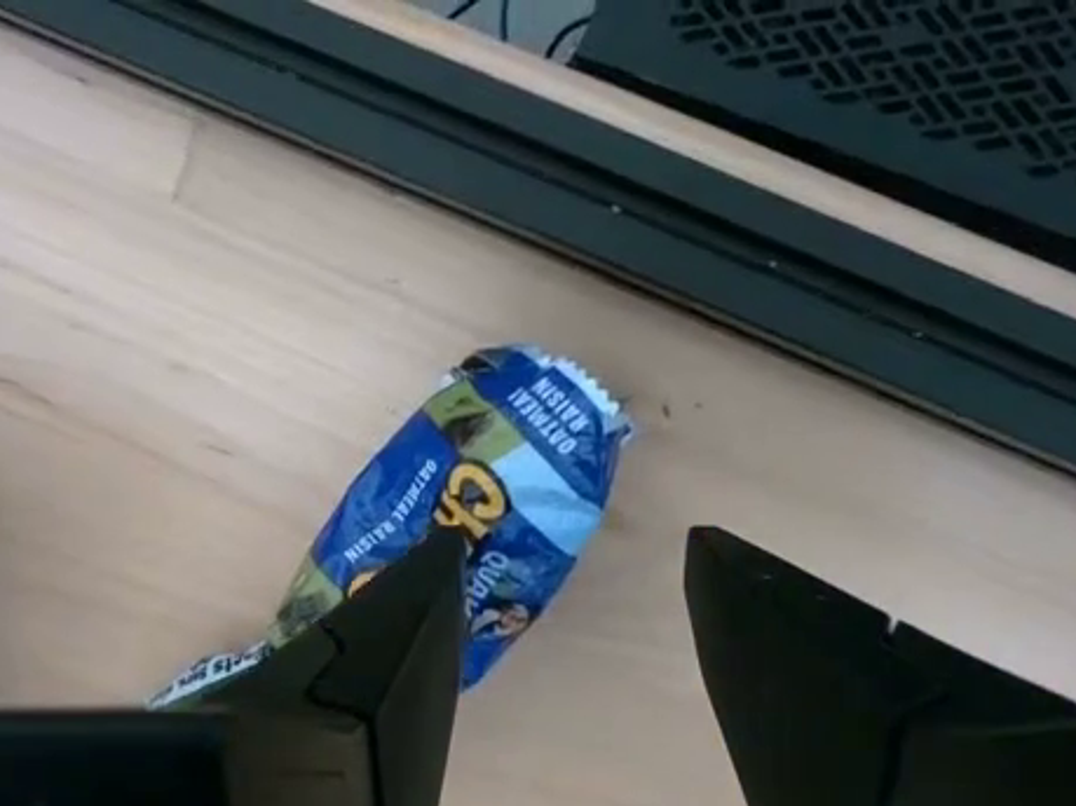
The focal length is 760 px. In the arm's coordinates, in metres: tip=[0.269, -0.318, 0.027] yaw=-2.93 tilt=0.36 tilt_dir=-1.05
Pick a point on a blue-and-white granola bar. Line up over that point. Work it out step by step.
Blue-and-white granola bar: pixel (514, 521)
Spot straight below the gripper: (579, 549)
Gap right in the picture ≈ -0.010 m
Gap up in the picture ≈ 0.005 m
Picture right, in the arm's axes = (cos(yaw), sin(yaw)) = (cos(-2.93), sin(-2.93)) = (-0.978, -0.210)
Picture up, in the arm's axes = (-sin(yaw), cos(yaw)) = (0.210, -0.978)
Move = gap right × picture right + gap up × picture up = -0.010 × (-0.978, -0.210) + 0.005 × (0.210, -0.978) = (0.011, -0.003) m
Goal = tip + move = (0.269, -0.318) + (0.011, -0.003) = (0.280, -0.321) m
Length of the move = √(0.011² + (-0.003)²) = 0.011 m
Lined up already (within 0.02 m)? 0.011 < 0.02, so yes
